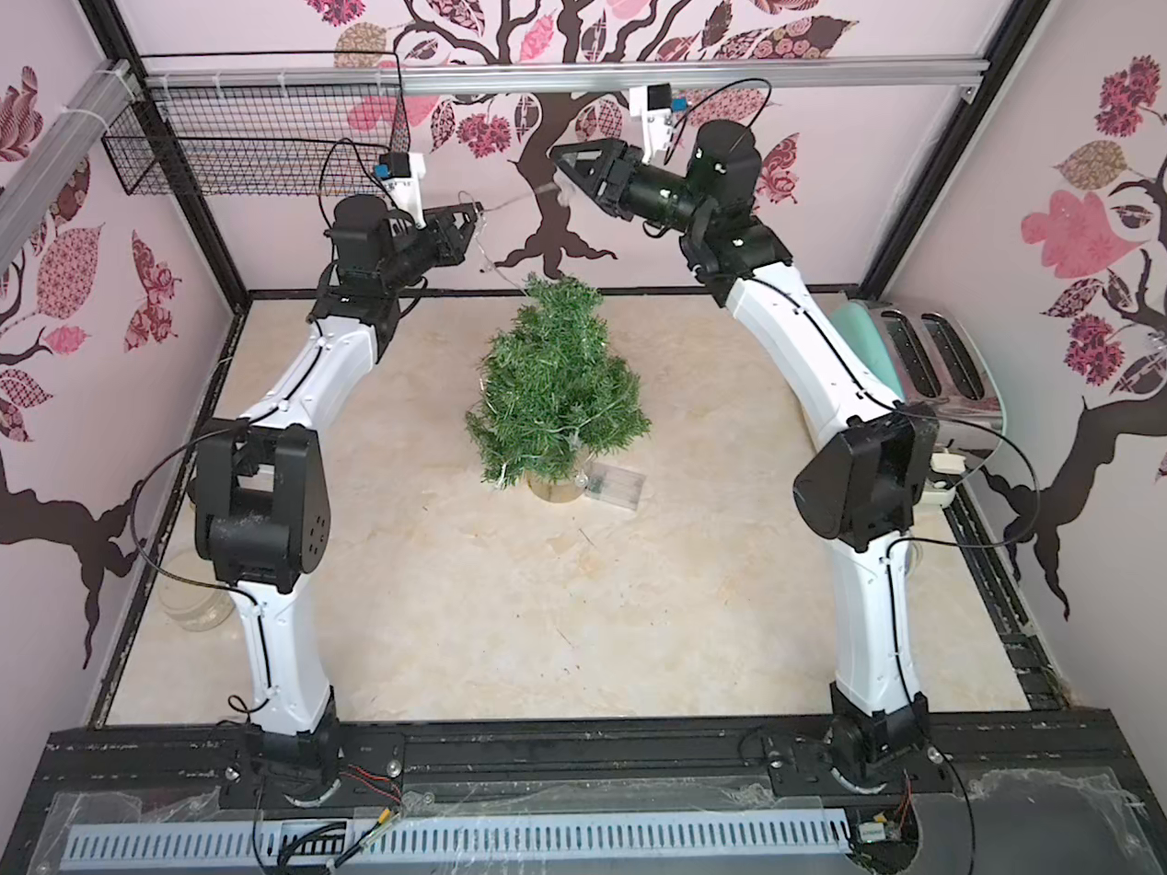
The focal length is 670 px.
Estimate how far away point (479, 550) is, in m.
0.93
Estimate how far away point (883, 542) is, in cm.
60.2
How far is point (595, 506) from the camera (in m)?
0.97
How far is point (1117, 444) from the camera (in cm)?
77.2
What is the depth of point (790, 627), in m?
0.86
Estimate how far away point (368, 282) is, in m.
0.73
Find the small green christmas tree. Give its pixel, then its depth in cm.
(550, 397), 74.8 cm
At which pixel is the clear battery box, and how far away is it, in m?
(614, 485), 0.982 m
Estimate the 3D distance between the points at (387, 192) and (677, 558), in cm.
61.4
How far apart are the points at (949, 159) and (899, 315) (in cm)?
29.0
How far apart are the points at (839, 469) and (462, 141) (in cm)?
75.7
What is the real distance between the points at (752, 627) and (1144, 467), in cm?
46.5
